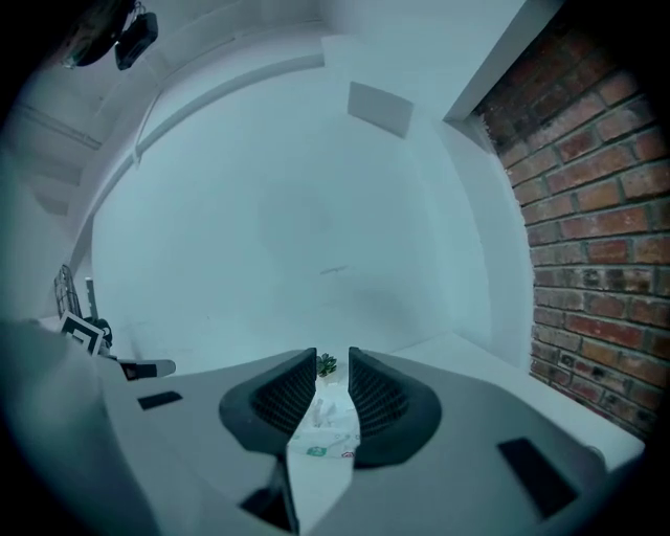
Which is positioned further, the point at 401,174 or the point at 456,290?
the point at 401,174

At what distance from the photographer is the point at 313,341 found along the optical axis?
0.45 meters

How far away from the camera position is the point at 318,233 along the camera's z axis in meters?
0.45

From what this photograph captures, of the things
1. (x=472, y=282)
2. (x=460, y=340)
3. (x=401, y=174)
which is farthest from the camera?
(x=401, y=174)

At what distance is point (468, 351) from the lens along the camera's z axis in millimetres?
326

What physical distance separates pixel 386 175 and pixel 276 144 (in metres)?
0.40

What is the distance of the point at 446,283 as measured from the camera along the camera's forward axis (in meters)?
0.44

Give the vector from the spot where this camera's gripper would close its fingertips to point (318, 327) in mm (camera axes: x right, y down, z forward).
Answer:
(-41, 113, 347)

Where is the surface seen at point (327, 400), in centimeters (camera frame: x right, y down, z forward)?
(-1.6, 26.3, 26.9)

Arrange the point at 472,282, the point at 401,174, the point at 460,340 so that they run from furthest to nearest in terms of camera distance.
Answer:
1. the point at 401,174
2. the point at 460,340
3. the point at 472,282

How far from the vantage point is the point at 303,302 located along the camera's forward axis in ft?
1.49

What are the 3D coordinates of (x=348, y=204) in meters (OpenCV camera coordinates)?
(0.039, -0.200, 0.453)

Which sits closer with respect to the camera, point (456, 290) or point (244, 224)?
point (456, 290)

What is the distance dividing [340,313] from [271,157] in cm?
56.6

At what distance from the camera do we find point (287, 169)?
454 millimetres

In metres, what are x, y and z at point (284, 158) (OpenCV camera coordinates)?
(-0.171, -0.380, 0.454)

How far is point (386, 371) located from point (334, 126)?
69.0 cm

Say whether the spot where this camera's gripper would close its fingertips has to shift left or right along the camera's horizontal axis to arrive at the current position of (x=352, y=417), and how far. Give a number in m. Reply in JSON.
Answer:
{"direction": "right", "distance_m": 0.039}

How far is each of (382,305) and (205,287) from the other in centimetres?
59.0

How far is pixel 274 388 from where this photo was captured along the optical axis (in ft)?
0.21

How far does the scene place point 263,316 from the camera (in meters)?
0.46

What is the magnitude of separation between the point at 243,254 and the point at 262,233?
90 millimetres

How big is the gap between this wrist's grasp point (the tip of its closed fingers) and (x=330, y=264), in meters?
0.35

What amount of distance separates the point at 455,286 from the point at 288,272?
0.50 m

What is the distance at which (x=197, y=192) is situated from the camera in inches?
17.93

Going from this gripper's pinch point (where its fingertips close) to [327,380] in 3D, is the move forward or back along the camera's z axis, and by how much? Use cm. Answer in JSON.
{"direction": "forward", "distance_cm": 25.2}
